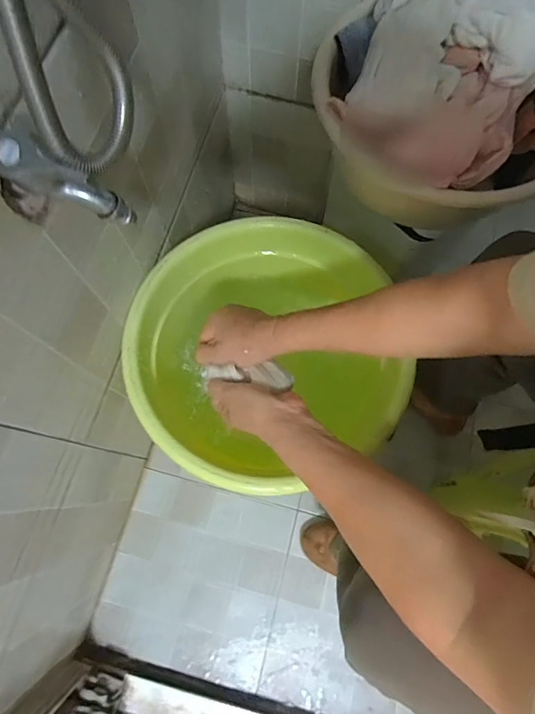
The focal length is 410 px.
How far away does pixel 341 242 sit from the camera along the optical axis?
1.842 feet

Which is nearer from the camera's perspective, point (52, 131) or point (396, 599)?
point (52, 131)

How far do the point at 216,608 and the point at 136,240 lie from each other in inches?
24.11

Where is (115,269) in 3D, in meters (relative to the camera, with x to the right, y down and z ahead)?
(-0.171, -0.098, 0.458)

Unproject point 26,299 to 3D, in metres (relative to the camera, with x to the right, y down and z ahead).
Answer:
(-0.196, -0.046, 0.331)

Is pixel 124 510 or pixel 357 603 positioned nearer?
pixel 357 603

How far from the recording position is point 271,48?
60.3 cm

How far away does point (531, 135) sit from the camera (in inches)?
17.35

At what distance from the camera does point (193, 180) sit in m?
0.64

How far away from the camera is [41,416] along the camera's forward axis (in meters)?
0.40

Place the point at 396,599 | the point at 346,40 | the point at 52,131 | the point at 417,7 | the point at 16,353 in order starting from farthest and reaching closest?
the point at 346,40, the point at 417,7, the point at 16,353, the point at 396,599, the point at 52,131

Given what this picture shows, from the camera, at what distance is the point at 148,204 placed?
0.50 meters

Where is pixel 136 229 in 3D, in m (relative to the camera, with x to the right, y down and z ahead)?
(-0.161, -0.157, 0.504)

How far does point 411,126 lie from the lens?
429mm

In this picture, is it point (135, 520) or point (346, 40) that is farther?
point (135, 520)

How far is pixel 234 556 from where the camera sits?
0.72m

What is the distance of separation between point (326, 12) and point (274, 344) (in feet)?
1.51

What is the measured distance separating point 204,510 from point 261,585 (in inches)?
6.43

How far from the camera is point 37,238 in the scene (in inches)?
12.71

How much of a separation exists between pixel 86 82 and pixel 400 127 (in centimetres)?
30.5

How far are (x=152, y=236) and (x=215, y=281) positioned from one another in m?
0.12

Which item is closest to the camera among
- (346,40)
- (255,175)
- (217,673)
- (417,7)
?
(417,7)

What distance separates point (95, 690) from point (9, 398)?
543 mm
